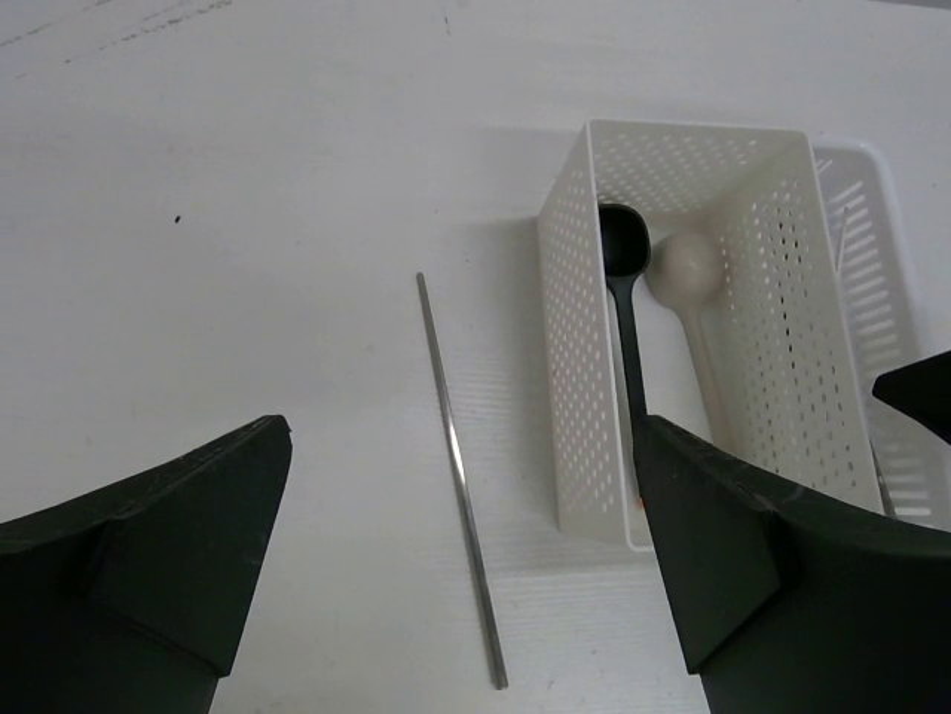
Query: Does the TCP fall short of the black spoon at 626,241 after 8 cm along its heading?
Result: Yes.
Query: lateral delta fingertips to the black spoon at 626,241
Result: Right: 9.4 cm.
